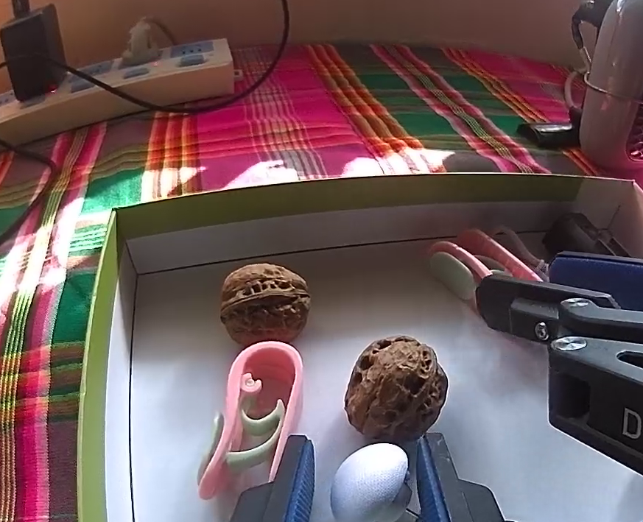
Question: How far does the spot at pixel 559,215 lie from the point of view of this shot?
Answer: Approximately 199 mm.

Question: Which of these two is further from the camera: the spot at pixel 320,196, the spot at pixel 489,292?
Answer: The spot at pixel 320,196.

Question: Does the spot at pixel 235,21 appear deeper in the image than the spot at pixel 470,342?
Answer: Yes.

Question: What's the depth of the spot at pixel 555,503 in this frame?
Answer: Approximately 113 mm.

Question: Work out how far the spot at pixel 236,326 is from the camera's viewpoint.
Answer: Approximately 141 mm.

